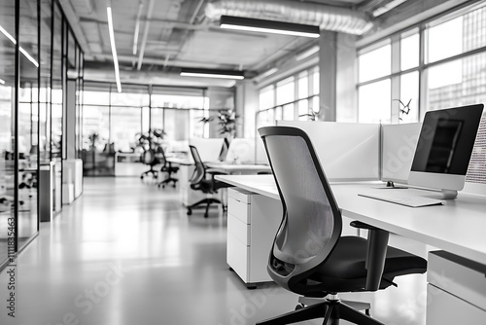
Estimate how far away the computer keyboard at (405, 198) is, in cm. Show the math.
Opposite edges: (364, 190), (437, 205)
Real size ≈ 33.7 cm
Apparent size = sqrt((437 - 364)^2 + (205 - 190)^2) = 75 px
Focal length ≈ 410 px
Distance from the camera = focal length * real size / apparent size = 410 * 33.7 / 75 = 184.2 cm
